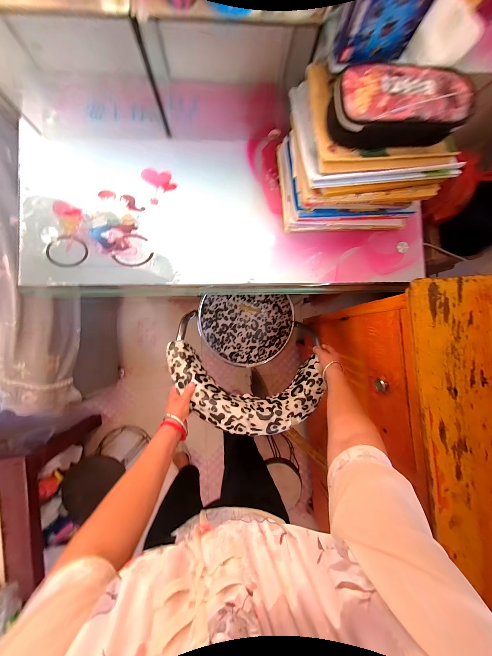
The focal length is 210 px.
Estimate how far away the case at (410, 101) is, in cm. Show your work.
Endpoints: (327, 107), (473, 107)
Physical size ≈ 24.2 cm
Size in the image = 473 - 327 = 146 px
Distance from the camera = focal length · physical size / size in the image = 210 · 24.2 / 146 = 34.8 cm
